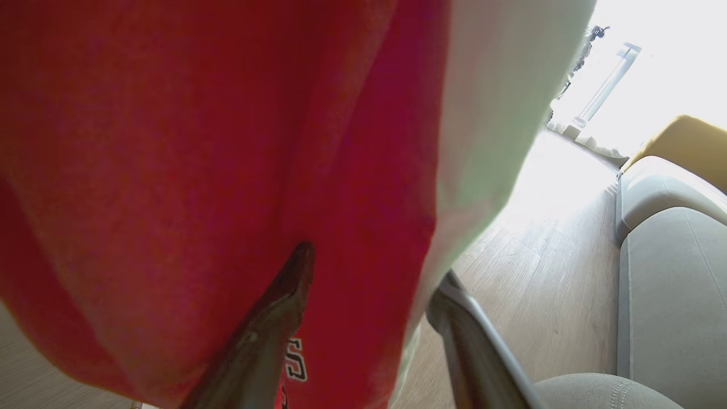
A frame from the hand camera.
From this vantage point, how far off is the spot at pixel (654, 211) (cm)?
Approximately 130 centimetres.
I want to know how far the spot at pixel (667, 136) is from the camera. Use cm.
Approximately 199 centimetres.
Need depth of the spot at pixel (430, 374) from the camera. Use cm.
Approximately 62 centimetres.
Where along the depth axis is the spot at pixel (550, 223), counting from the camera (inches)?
Approximately 54 inches.
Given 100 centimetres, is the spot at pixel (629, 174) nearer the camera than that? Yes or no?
No.
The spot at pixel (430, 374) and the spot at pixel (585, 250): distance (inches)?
Approximately 43 inches.
